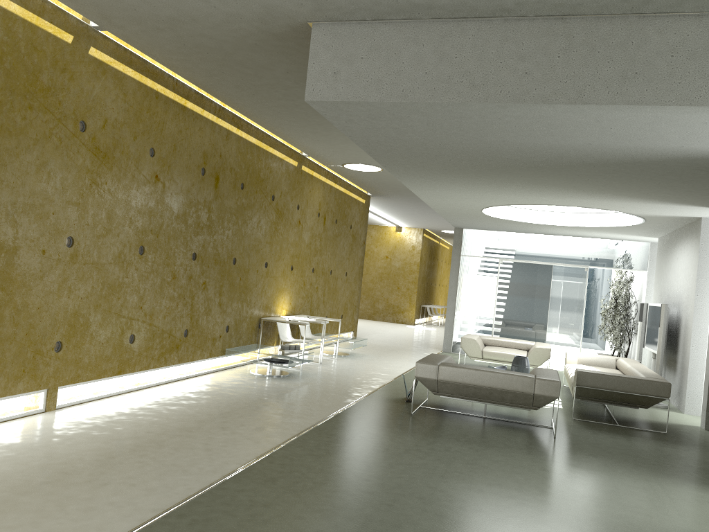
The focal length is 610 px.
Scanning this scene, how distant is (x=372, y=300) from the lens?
21.2 m

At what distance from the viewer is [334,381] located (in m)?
8.14

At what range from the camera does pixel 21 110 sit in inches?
183

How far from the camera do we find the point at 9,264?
4682 mm

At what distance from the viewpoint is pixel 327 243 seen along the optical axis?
38.2ft

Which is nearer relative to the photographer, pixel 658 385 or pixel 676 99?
pixel 676 99

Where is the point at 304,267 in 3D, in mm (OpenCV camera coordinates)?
(-855, 18, 10607)

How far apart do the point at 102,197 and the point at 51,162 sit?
672mm

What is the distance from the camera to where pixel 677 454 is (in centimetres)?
598

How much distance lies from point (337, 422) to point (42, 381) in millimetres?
2607

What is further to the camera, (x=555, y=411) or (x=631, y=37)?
(x=555, y=411)

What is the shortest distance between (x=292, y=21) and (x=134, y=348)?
358cm

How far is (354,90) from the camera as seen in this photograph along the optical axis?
459 centimetres

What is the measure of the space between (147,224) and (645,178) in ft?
16.8

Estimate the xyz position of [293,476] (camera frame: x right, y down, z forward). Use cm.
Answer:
(-41, 144, 418)

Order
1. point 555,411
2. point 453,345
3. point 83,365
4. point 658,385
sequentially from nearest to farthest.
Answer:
point 83,365 < point 658,385 < point 555,411 < point 453,345

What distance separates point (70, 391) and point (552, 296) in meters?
9.78

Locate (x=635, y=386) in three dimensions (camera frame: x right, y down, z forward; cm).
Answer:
(321, 138, 701)

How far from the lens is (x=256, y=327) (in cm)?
897

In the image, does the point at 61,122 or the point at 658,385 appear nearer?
the point at 61,122

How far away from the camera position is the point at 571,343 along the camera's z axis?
1252 cm

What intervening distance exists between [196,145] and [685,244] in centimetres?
723

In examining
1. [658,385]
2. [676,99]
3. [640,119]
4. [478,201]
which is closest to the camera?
[676,99]
